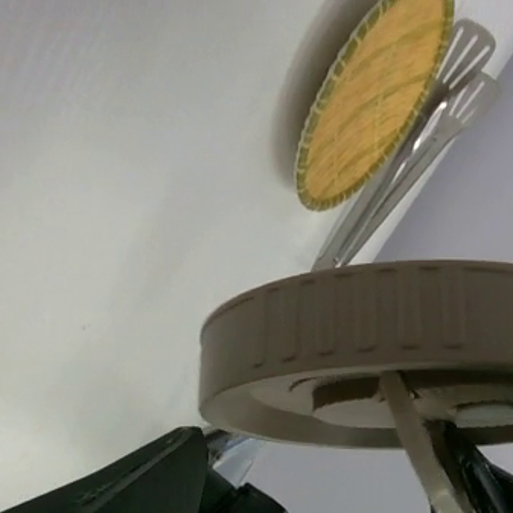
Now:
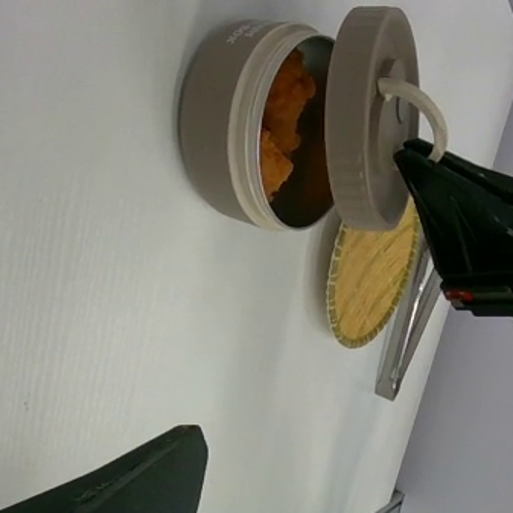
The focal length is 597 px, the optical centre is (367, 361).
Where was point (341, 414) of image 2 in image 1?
hidden
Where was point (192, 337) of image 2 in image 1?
[100, 113]
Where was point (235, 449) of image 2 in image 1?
[126, 297]
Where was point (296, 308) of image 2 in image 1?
[258, 130]
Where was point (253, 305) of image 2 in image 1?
[204, 101]
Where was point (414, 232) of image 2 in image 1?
[424, 88]
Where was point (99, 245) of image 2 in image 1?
out of view
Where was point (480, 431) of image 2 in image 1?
hidden
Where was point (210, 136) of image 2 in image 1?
out of view
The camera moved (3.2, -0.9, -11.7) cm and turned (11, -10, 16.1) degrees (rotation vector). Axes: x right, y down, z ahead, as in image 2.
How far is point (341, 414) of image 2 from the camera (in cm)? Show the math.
Match in image 1: hidden, so can't triangulate
Depth ≈ 65.7 cm
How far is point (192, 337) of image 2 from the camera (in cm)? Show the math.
Match in image 1: (100, 113)
Lens distortion: small
With the camera's turn undone = (100, 113) rotated by (-11, 10, -16.1) degrees = (189, 308)
Parallax in y = 308 - 337 = -29 px
Pixels from centre = 308 - 361 = -53 px
Depth = (focal length × move down - pixels from centre × move ahead) / parallax = (597 × (-0.9) - (-53) × (-11.7)) / (-29) = (-537.3 - 620.1) / (-29) = -1157.4 / (-29) = 39.9 cm
